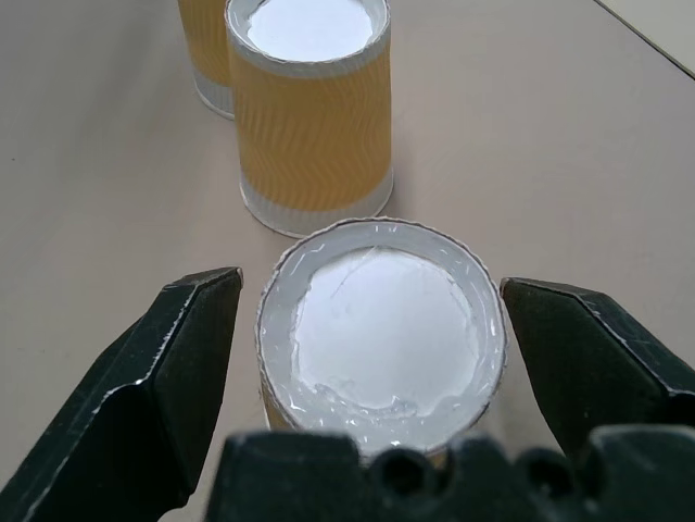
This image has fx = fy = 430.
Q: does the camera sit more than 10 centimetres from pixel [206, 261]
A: Yes.
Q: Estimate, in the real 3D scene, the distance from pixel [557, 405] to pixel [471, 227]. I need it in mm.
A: 123 millimetres.
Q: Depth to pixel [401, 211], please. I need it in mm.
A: 199 millimetres.
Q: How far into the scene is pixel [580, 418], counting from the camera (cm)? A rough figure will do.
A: 7 centimetres.
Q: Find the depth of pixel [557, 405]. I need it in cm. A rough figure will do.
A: 8 centimetres.
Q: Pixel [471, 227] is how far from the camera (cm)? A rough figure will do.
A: 19 centimetres.
